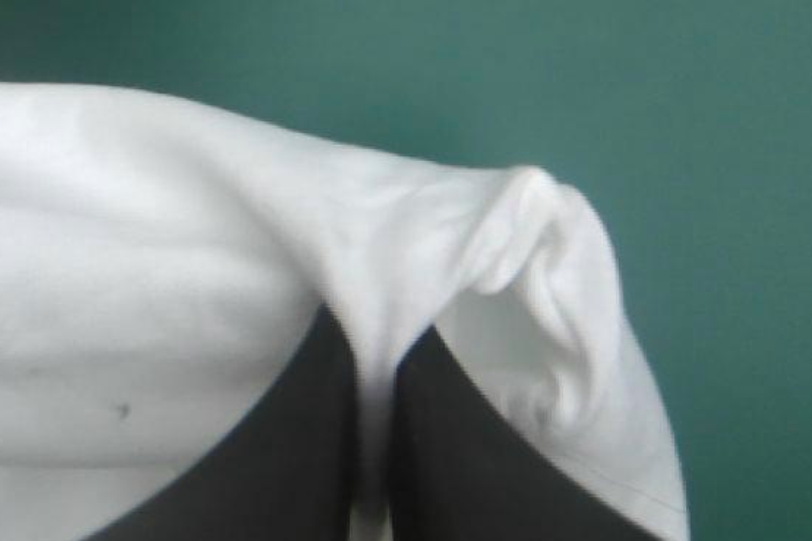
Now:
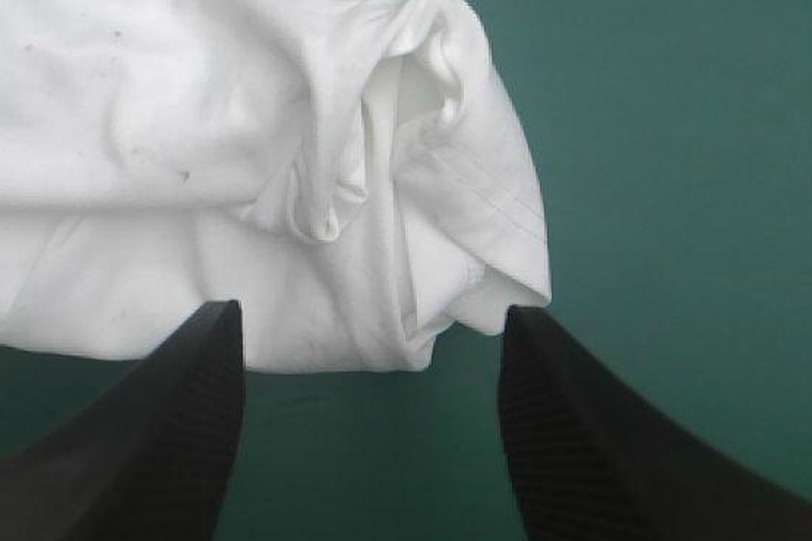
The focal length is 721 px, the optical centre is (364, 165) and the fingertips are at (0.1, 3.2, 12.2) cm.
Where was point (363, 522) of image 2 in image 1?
out of view
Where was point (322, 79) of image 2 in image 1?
[361, 325]
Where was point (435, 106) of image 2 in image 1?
[528, 365]
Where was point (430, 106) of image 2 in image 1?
[516, 358]
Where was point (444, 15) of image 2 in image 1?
[555, 225]
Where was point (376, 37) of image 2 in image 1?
[450, 260]
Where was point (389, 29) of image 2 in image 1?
[472, 250]
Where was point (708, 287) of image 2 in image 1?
out of view
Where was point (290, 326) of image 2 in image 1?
out of view
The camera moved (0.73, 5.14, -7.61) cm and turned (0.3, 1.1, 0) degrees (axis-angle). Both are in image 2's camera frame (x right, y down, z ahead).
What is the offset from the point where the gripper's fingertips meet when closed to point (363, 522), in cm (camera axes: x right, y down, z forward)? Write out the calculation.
Same point in image 1: out of view, so can't triangulate
Depth by eye ≈ 25.9 cm
Right of the camera = (x − centre x) × depth / focal length = (363 − 364) × 25.9 / 721 = 0.0 cm
Down from the camera = (y − centre y) × depth / focal length = (522 − 165) × 25.9 / 721 = 12.8 cm
From the fingertips = (right, down, depth) − fingertips = (0.0, 12.8, 25.9) − (0.1, 3.2, 12.2) = (-0.1, 9.6, 13.7) cm
Between the fingers? no
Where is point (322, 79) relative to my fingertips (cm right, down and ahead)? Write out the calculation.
Same point in image 1: (361, 325)
Lens distortion: small
Corrected for the turn = (361, 325) rotated by (-0.3, -1.1, 0) degrees = (347, 329)
Shift in y = 329 − 79 = 250 px
Pixels from centre = 329 − 165 = 164 px
Depth = (focal length × move down − pixels from centre × move ahead) / shift = (721 × 5.14 − 164 × (-7.61)) / 250 = (3705.94 − (-1248.04)) / 250 = 4953.98 / 250 = 19.8 cm
Right of the camera = (x − centre x) × depth / focal length = (322 − 364) × 19.8 / 721 = -1.2 cm
Down from the camera = (y − centre y) × depth / focal length = (79 − 165) × 19.8 / 721 = -2.4 cm
From the fingertips = (right, down, depth) − fingertips = (-1.2, -2.4, 19.8) − (0.1, 3.2, 12.2) = (-1.3, -5.6, 7.6) cm
Between the fingers? no
